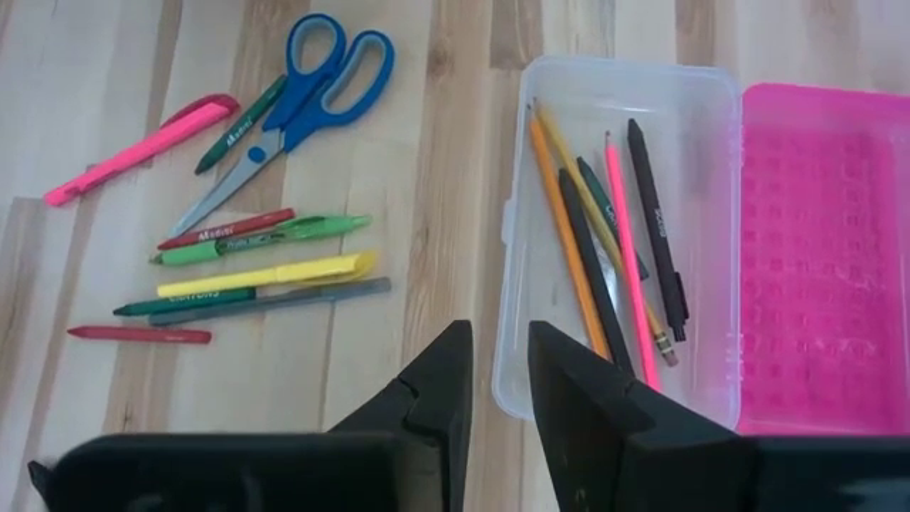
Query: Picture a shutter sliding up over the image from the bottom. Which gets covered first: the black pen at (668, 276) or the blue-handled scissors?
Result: The black pen
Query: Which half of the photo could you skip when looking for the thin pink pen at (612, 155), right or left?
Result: Left
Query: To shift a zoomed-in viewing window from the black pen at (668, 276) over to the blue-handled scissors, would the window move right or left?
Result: Left
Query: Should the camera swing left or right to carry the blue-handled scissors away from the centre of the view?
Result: Right
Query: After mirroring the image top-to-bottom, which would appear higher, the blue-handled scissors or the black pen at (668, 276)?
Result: The black pen
